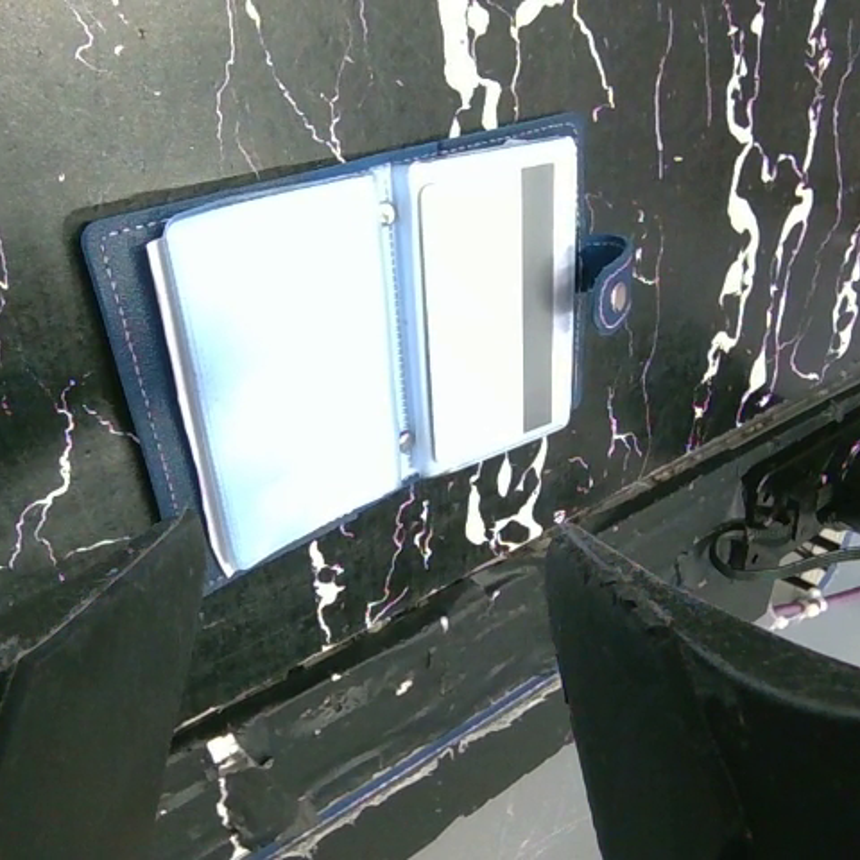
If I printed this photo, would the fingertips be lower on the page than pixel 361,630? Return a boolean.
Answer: false
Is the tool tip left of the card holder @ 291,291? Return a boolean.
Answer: false
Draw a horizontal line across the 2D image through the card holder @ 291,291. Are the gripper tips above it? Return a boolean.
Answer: false
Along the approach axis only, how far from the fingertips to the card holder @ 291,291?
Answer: 0.072 m
